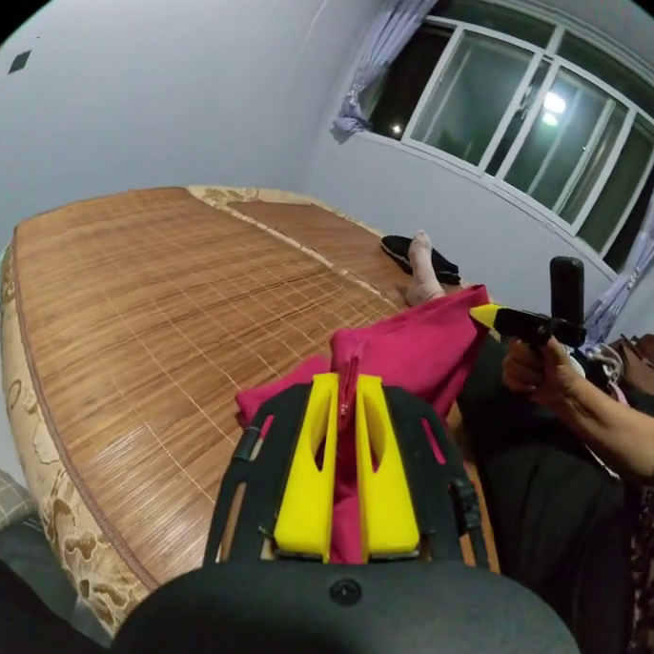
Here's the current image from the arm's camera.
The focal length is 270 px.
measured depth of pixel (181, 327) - 19.6 inches
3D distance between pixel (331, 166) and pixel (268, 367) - 114.2 inches
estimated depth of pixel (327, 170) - 108.6 inches
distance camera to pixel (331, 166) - 107.4 inches
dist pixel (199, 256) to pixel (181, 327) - 13.1 inches
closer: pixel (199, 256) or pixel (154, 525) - pixel (154, 525)
